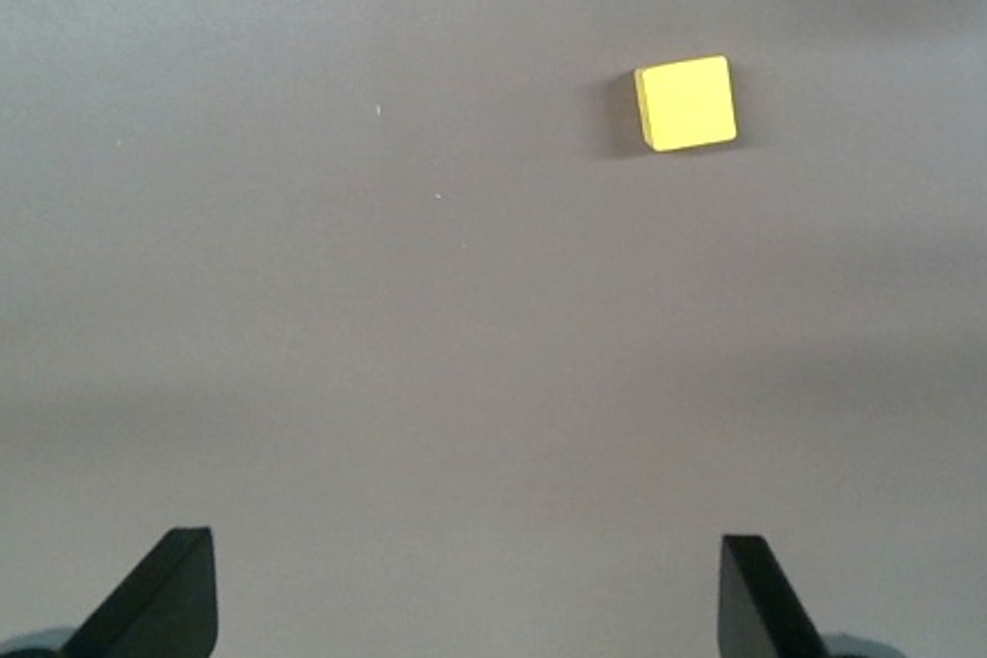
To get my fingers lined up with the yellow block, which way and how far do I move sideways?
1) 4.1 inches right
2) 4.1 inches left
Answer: 1
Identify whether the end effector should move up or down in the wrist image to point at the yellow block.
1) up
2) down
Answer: 1
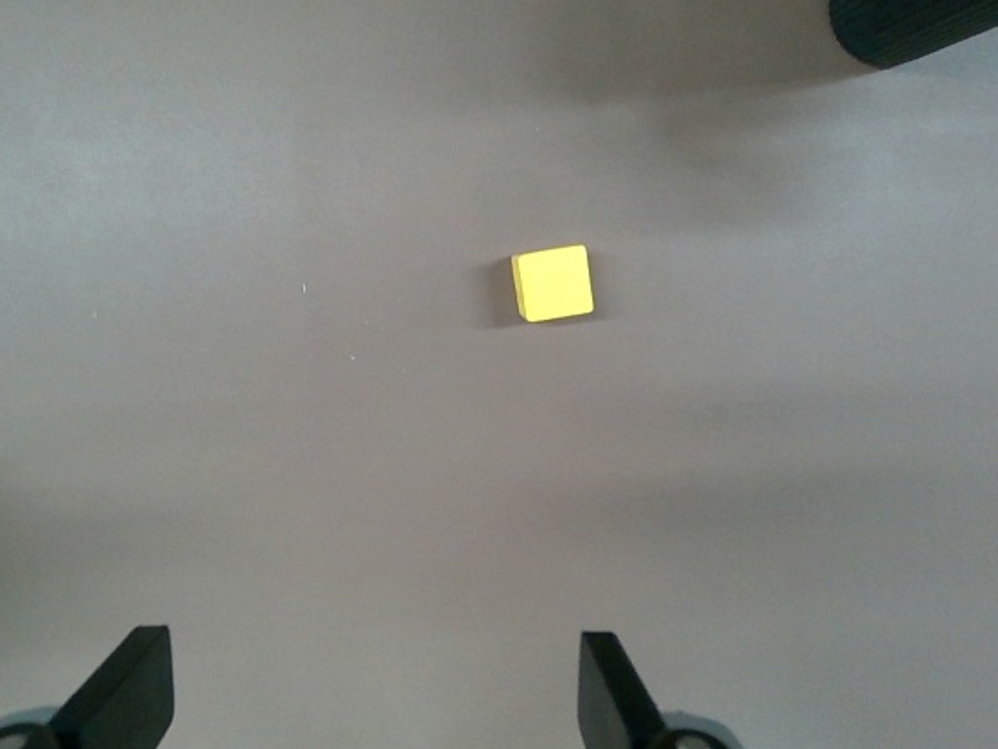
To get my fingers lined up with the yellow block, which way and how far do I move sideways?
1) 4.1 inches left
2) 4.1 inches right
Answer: 2
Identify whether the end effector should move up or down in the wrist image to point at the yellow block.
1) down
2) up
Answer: 2
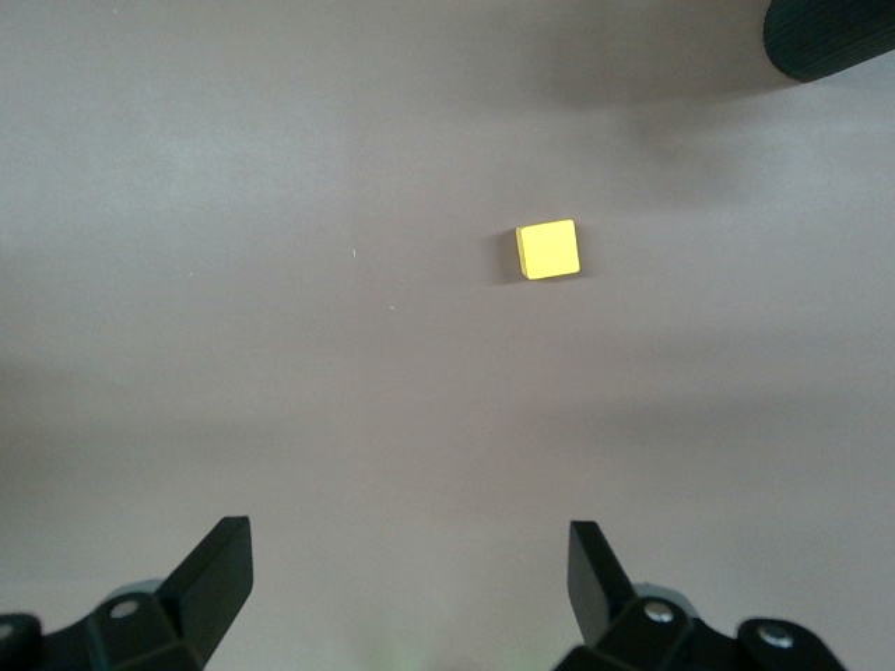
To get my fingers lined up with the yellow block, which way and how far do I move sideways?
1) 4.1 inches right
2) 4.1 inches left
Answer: 1
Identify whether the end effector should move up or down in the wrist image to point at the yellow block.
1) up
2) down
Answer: 1
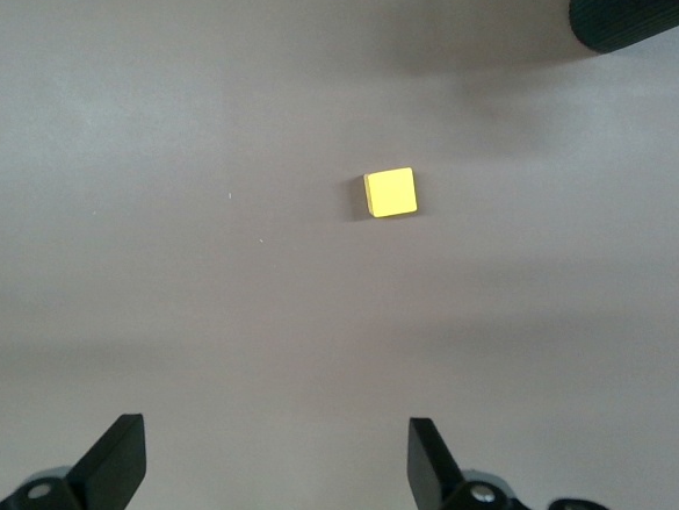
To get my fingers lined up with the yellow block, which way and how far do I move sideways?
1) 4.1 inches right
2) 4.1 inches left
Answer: 1
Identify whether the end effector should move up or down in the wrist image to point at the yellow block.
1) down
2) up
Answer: 2
